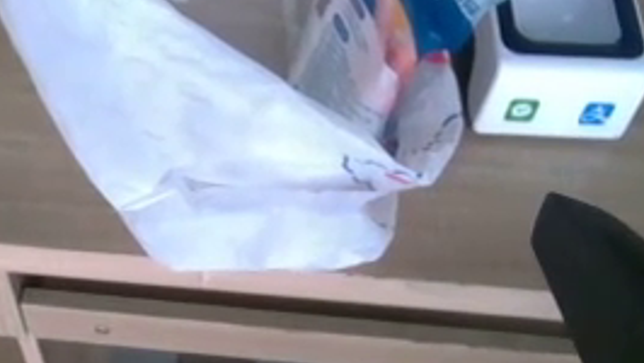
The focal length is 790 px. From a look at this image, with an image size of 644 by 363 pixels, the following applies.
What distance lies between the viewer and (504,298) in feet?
1.52

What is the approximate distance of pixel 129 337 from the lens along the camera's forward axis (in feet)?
1.75

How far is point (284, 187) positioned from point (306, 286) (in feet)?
0.26

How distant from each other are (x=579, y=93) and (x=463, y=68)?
0.07 m

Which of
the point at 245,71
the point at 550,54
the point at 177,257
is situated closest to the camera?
the point at 245,71

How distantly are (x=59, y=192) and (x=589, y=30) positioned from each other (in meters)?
0.32

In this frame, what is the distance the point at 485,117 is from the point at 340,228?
0.14m

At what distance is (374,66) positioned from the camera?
0.42 metres

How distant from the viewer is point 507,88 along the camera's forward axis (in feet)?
1.64

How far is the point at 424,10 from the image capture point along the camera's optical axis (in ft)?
1.29

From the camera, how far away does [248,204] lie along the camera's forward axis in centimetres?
38.8

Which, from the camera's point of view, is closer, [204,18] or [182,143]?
[182,143]

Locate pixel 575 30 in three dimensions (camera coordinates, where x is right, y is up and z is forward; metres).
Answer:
(0.140, 0.085, 0.512)

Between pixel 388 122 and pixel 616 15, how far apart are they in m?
0.18

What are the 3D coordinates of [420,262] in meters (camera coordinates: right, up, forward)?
(0.051, -0.045, 0.457)

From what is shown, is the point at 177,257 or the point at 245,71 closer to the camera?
the point at 245,71

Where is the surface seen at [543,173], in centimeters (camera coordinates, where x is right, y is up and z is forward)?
(12.7, 0.3, 51.8)

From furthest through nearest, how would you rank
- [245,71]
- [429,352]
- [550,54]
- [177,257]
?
[429,352]
[550,54]
[177,257]
[245,71]

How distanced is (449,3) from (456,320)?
9.45 inches

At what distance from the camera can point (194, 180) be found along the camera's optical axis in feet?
1.22

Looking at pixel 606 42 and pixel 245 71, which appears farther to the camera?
pixel 606 42

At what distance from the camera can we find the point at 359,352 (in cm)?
54.8

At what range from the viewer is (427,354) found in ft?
1.83
